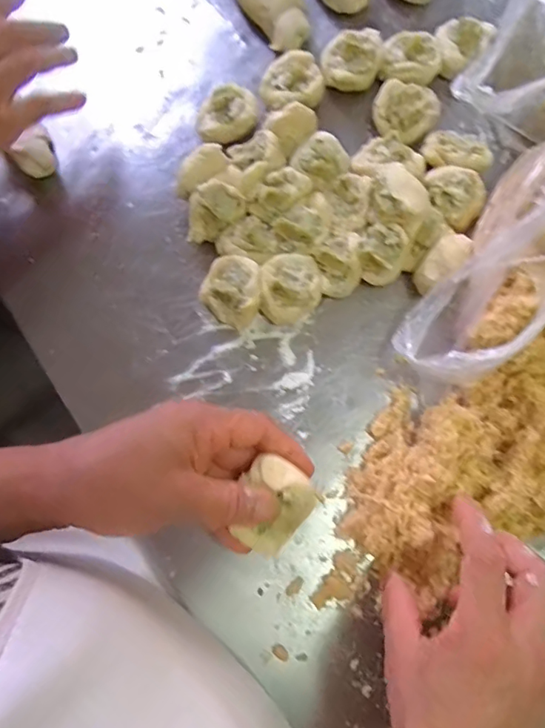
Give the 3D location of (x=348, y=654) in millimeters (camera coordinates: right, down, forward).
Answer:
(52, 197, 345)

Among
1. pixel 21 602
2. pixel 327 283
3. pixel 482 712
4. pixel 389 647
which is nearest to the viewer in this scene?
pixel 21 602

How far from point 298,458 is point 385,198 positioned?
20.1 centimetres

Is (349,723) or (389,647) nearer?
(389,647)

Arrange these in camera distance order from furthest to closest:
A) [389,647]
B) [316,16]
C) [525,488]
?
1. [316,16]
2. [525,488]
3. [389,647]

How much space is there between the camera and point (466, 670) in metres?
0.25

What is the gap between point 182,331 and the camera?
398mm

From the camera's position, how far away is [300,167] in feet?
1.30

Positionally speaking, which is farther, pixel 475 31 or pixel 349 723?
pixel 475 31

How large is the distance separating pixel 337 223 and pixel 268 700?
1.096 feet

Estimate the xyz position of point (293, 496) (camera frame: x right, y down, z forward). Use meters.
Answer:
(0.013, 0.079, 0.304)

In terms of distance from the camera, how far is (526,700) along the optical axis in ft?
0.81

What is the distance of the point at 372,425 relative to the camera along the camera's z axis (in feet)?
1.24

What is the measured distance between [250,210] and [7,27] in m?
0.20

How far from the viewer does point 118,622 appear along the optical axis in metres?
0.24

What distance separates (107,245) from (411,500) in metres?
0.30

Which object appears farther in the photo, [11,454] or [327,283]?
[327,283]

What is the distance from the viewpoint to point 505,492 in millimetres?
336

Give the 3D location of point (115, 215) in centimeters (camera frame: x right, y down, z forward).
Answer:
(-12.9, -12.2, 41.6)

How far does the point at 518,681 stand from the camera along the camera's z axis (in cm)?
24.5

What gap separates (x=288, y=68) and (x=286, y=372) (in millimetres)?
246

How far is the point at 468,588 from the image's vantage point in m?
0.28

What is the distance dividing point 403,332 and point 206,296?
151 millimetres
